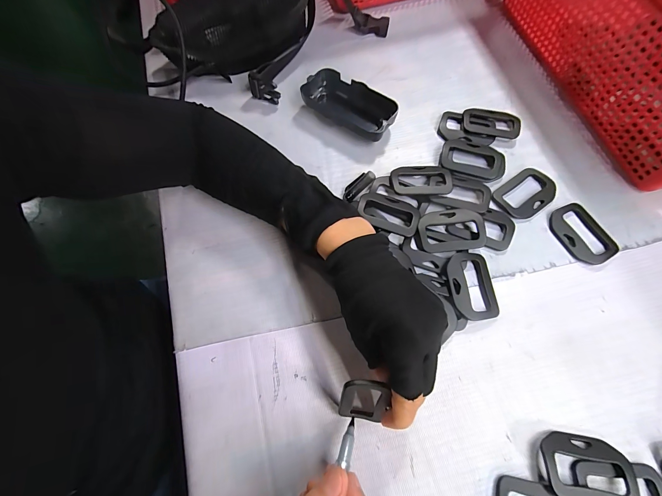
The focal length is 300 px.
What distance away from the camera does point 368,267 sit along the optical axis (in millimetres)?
212

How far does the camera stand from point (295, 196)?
24.1 cm

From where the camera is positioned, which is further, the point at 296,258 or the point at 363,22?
the point at 363,22

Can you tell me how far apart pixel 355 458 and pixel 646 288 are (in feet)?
0.977

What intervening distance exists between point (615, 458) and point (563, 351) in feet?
0.250

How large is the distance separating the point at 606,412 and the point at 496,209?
0.188 m

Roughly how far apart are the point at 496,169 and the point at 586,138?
12.1cm

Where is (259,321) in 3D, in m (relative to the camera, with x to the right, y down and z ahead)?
(-0.065, 0.066, 0.271)

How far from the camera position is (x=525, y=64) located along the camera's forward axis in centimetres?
37.5

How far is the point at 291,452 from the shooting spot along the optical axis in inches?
9.31

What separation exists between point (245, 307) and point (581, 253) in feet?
1.047

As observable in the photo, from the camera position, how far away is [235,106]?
0.361 m

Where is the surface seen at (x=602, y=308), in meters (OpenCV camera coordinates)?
(0.241, 0.054, 0.267)

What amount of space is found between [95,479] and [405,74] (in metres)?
0.533

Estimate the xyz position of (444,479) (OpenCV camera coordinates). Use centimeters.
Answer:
(8.5, 17.4, 22.5)

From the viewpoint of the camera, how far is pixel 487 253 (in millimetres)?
285

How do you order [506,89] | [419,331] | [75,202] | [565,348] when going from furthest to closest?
[75,202] → [506,89] → [565,348] → [419,331]

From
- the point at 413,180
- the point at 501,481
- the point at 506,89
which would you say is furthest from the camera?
the point at 506,89

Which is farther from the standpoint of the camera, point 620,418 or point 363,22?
point 363,22

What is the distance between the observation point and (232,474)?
0.231m

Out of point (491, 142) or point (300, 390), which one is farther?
point (491, 142)

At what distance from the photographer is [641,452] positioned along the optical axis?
22.6cm

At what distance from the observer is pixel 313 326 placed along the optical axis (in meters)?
0.268
